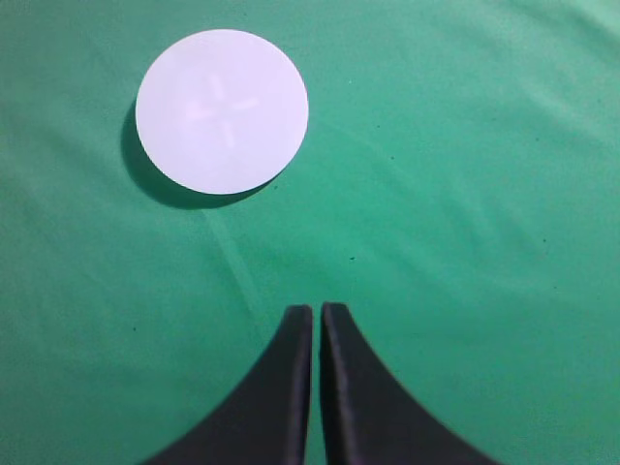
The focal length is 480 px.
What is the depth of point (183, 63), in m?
0.336
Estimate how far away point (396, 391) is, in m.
0.080
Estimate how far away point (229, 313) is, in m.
0.315
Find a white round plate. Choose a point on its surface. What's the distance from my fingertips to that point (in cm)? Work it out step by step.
Where the fingertips would meet: pixel (319, 342), depth ≈ 12.0 cm
White round plate: pixel (222, 110), depth ≈ 33.1 cm
Forward = object depth - fingertip depth = 33.1 - 12.0 = 21.1 cm
Right of the fingertips ≈ -6.3 cm
Down from the fingertips ≈ -10.5 cm
Distance = √(forward² + right² + down²) = √(21.1² + (-6.3)² + (-10.5)²) = 24.4 cm
